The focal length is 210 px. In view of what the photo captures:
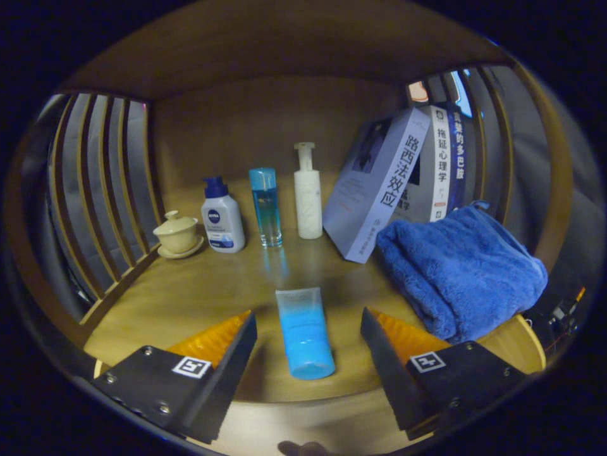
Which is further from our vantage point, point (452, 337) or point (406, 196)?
point (406, 196)

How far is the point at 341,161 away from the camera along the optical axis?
0.36 meters

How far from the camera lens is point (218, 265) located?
0.27m

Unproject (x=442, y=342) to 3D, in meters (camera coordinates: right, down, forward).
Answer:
(0.078, 0.072, 0.078)

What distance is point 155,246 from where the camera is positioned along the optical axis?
30.2 centimetres

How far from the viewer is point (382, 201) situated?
0.24m

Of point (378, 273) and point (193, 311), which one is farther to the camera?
point (378, 273)

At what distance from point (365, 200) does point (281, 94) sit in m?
0.26

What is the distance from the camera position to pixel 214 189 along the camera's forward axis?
270 mm

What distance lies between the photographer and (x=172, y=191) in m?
0.34

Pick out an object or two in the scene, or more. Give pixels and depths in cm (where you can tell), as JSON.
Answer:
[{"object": "blue tube", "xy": [303, 334], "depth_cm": 12.9}, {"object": "wooden tabletop", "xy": [203, 288], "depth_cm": 21.9}, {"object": "white pump bottle", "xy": [222, 218], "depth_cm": 27.9}, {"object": "clear blue bottle", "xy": [265, 206]}, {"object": "lidded cup", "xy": [176, 233], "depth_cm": 27.1}, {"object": "tall white bottle", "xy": [308, 193], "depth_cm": 31.2}]

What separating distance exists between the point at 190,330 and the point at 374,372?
0.553 feet

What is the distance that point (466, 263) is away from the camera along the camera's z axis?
0.488 ft

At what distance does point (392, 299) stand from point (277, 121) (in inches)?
13.77

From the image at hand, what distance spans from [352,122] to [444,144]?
179mm

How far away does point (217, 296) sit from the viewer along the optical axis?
0.21 meters

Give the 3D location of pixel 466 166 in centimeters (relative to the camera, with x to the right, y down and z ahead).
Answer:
(23.5, -10.6, 21.7)

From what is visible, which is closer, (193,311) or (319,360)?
(319,360)
